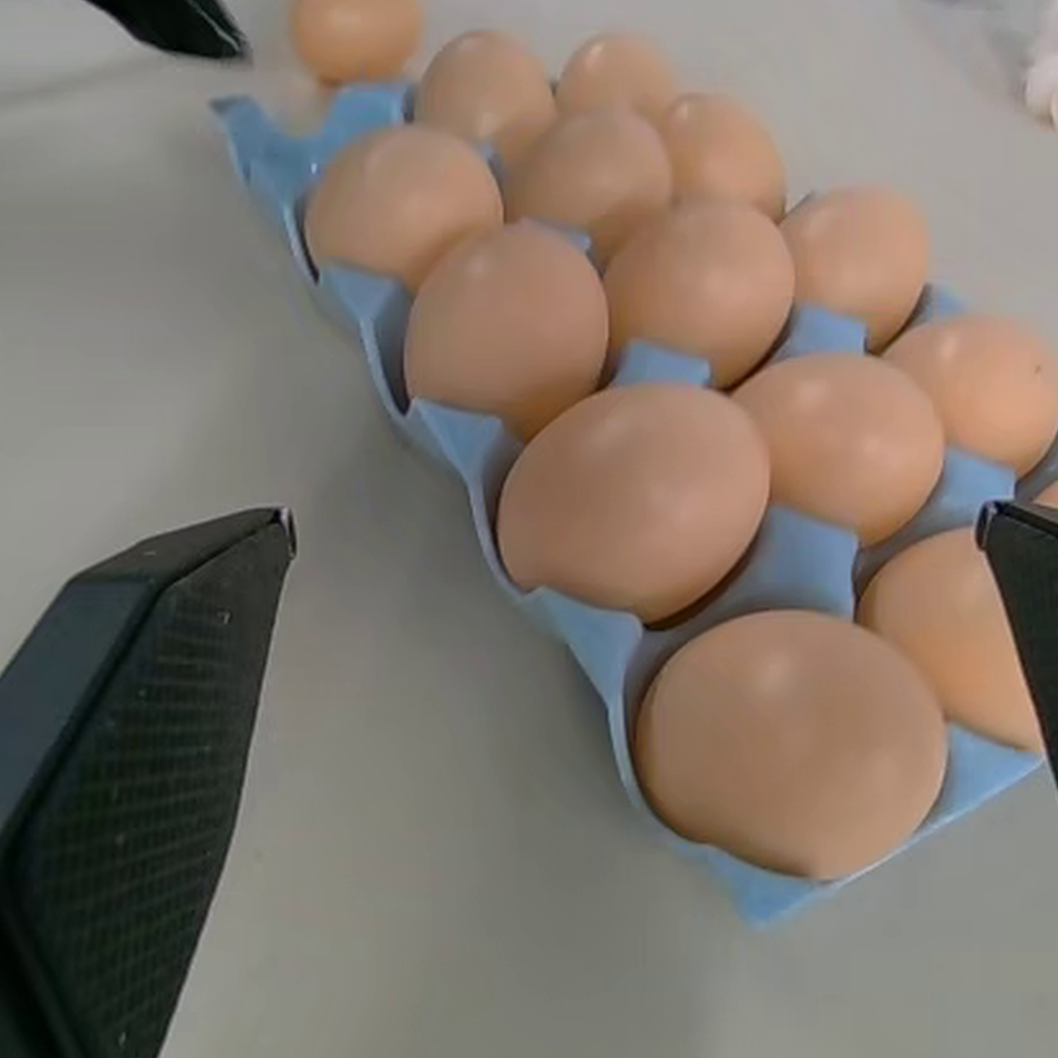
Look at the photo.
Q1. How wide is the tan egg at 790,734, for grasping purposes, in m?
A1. Roughly 0.047 m.

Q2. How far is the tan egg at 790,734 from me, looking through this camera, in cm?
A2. I'd estimate 15.3 cm.

